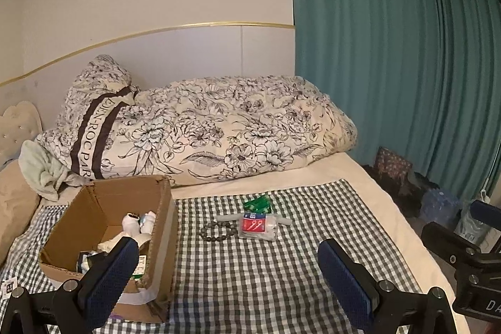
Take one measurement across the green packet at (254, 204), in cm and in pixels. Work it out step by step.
True size ~ 7.0 cm
Opposite edges: (243, 204), (270, 204)
Size in pixels = 270 - 243 = 27 px
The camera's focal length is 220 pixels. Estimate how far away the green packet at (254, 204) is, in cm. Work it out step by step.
Depth = focal length * true size / size in pixels = 220 * 7.0 / 27 = 57.0 cm
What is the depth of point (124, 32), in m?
1.034
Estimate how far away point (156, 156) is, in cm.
63.8
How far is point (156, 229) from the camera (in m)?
0.335
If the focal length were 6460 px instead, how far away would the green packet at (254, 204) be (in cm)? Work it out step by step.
Depth = focal length * true size / size in pixels = 6460 * 7.0 / 27 = 1674.8 cm
